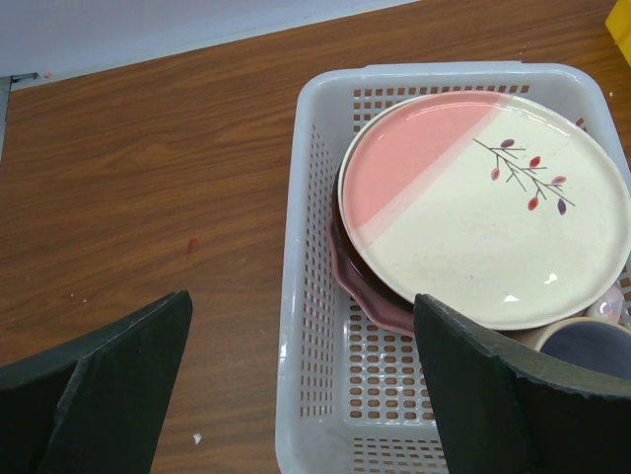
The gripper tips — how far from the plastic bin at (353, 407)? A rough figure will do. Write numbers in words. twenty-three centimetres
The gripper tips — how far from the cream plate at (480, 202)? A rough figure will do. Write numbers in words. twenty centimetres
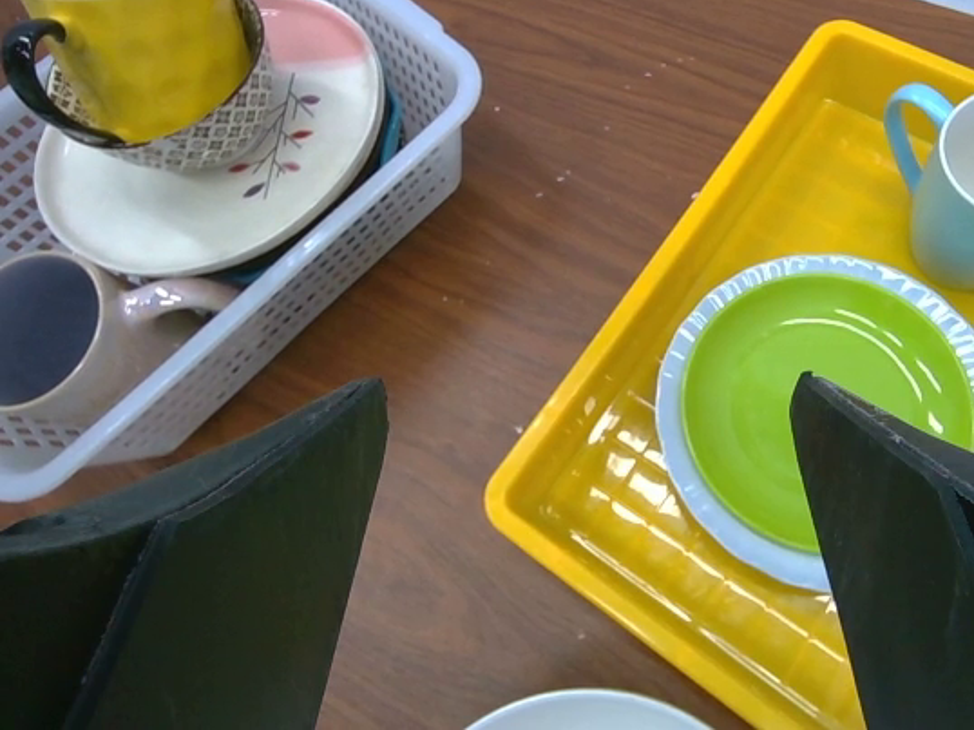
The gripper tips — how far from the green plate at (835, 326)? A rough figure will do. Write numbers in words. twenty-nine centimetres
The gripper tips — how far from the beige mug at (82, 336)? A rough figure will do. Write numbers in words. thirty-four centimetres
